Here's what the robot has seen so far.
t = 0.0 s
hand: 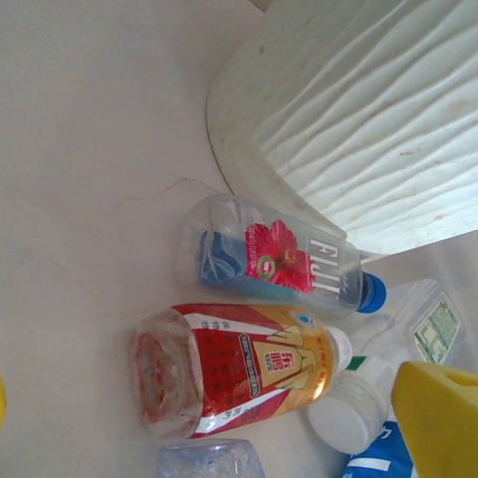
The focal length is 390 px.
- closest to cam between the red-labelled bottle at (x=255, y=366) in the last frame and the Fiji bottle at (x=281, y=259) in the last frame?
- The red-labelled bottle
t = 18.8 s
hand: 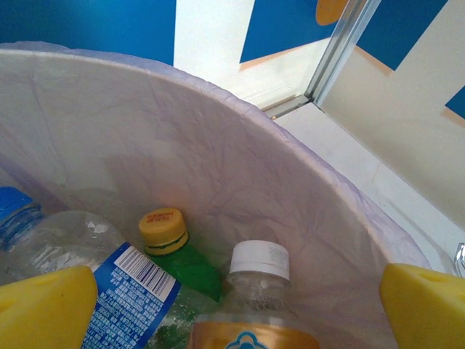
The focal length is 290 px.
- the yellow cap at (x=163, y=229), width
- 2.9 cm
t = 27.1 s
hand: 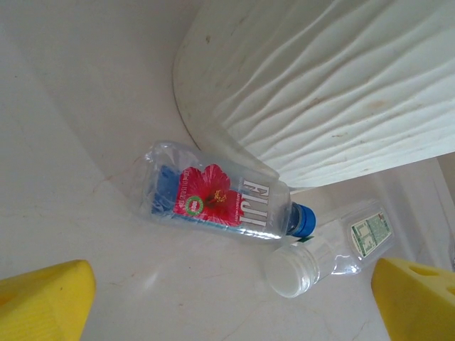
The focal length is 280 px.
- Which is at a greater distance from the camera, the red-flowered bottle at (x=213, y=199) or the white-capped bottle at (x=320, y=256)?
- The white-capped bottle
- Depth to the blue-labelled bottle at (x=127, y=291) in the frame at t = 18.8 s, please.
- 13.7 cm
